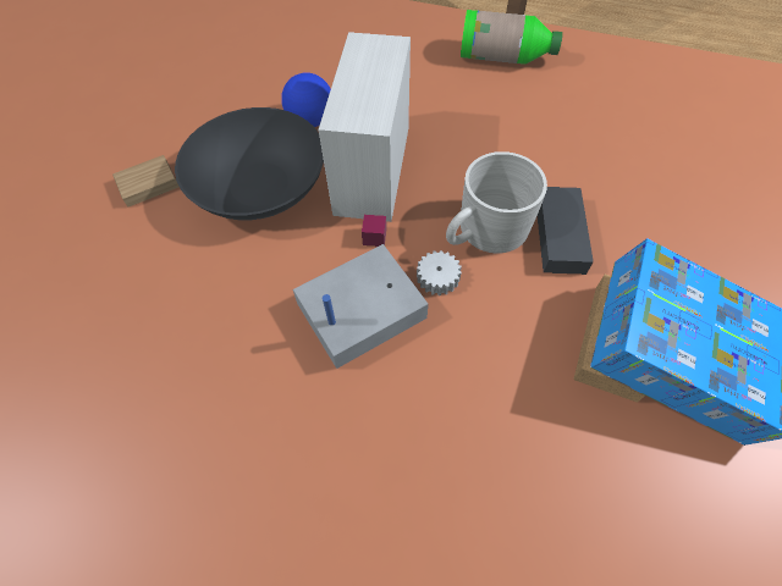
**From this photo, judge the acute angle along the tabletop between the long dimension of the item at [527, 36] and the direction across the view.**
11 deg

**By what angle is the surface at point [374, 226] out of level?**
2 deg

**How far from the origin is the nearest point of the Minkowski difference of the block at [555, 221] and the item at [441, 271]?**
9.2 cm

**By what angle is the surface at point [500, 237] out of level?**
87 deg

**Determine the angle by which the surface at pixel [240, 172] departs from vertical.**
88 deg

